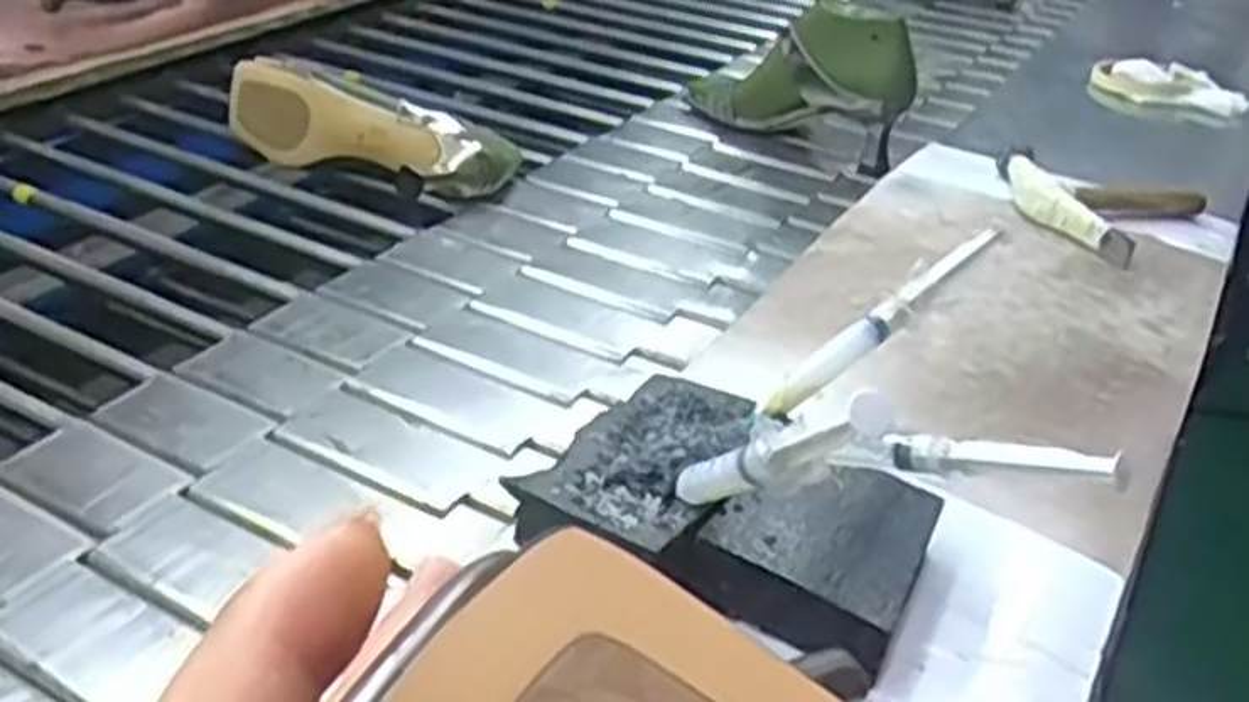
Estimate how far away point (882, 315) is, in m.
0.594
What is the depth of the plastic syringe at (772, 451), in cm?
44.7
